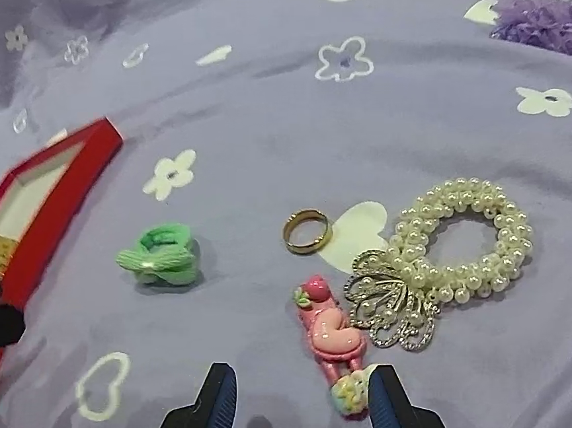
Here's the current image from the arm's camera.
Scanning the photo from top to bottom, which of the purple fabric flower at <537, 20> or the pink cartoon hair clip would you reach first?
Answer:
The purple fabric flower.
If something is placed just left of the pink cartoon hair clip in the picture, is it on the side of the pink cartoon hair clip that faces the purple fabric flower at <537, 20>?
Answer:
No.
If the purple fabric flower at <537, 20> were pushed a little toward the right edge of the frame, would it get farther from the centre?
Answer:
Yes.
